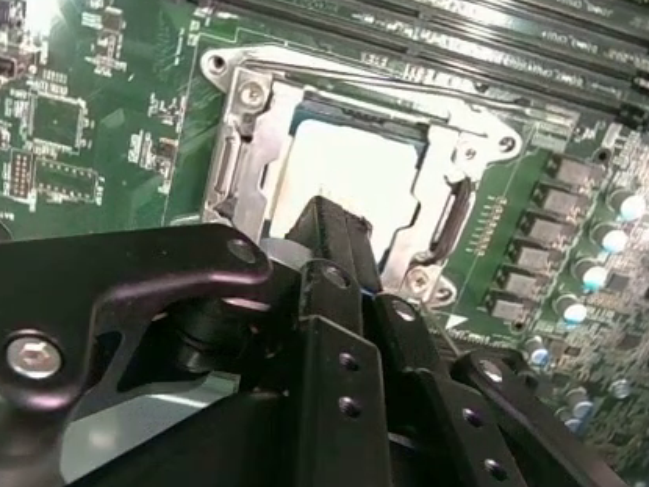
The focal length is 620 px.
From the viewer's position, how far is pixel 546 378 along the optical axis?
236 mm

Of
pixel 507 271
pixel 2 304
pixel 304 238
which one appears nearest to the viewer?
pixel 2 304

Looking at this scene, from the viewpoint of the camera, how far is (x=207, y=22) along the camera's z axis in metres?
0.185

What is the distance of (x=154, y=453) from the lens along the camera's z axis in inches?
2.73

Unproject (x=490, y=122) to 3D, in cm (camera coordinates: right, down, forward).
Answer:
(5.2, -3.8, 20.1)

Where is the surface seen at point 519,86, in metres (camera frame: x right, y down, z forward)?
(0.060, -0.048, 0.196)

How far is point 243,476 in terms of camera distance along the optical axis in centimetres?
7.2

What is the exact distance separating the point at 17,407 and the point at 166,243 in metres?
0.046

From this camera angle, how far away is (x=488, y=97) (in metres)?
0.198

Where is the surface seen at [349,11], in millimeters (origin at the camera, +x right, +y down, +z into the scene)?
(7, -67, 184)

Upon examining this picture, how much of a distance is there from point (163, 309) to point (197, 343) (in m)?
0.014

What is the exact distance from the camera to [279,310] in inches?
4.54

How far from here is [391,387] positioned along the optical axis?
0.352ft

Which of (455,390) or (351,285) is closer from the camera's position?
(455,390)

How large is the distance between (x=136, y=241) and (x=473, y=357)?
0.068 meters

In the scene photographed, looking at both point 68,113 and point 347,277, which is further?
point 68,113

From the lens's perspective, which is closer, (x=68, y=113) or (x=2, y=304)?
(x=2, y=304)

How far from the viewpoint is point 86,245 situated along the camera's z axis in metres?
0.092

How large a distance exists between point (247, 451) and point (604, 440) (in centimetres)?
23.0

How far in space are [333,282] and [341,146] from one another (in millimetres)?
79

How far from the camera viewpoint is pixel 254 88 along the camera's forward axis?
0.188 metres

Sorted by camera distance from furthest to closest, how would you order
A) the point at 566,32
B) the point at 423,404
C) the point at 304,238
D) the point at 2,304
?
the point at 566,32 > the point at 304,238 > the point at 423,404 > the point at 2,304
